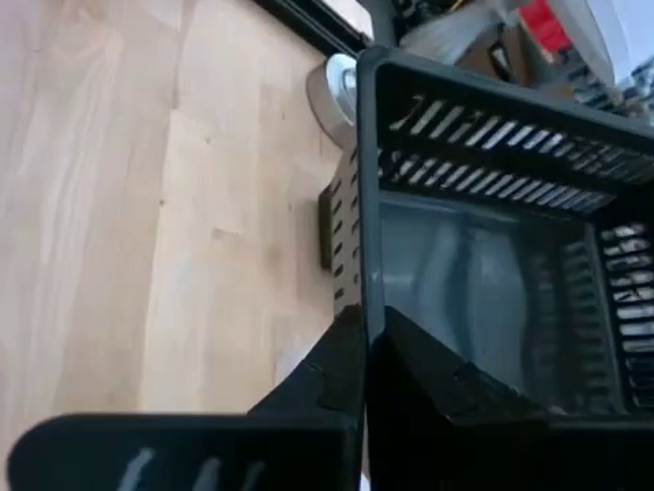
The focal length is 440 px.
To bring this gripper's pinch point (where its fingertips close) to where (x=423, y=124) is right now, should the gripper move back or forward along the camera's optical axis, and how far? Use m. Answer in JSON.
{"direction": "forward", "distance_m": 0.046}

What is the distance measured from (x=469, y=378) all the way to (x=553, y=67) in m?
3.695

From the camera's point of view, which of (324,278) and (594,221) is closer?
(594,221)

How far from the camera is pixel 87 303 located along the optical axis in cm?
27.2

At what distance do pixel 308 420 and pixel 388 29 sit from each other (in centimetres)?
327.1

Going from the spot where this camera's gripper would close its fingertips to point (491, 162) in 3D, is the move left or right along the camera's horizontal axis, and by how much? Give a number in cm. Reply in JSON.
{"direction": "right", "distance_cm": 5.6}

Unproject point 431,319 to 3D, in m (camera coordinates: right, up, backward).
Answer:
(0.041, -0.029, -0.175)

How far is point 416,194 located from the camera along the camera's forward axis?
19.0 centimetres

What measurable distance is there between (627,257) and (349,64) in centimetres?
42.4

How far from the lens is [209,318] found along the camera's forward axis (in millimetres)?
330

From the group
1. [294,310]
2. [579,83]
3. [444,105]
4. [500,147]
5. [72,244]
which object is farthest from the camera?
[579,83]

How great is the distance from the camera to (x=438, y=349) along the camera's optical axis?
7.9 centimetres

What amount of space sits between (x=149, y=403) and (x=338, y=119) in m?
0.364

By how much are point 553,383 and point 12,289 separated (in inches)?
11.14

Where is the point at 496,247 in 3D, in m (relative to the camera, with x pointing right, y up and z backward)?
(0.077, -0.001, -0.201)

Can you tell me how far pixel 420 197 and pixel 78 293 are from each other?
215mm

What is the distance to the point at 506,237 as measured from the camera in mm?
205

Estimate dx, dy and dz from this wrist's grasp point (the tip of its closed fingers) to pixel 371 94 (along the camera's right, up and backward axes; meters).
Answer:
(0.003, 0.061, -0.014)

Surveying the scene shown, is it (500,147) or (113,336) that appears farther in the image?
(113,336)

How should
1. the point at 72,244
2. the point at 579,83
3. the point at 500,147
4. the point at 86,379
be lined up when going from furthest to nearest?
the point at 579,83 → the point at 72,244 → the point at 86,379 → the point at 500,147

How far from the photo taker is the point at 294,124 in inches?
19.25

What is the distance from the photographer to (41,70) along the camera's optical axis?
0.300 meters

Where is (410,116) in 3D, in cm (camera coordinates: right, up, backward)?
(2.9, 4.4, -15.1)

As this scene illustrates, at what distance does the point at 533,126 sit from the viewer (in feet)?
0.523

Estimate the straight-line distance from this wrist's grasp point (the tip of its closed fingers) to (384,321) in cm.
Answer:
1.6

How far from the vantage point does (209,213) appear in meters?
0.362
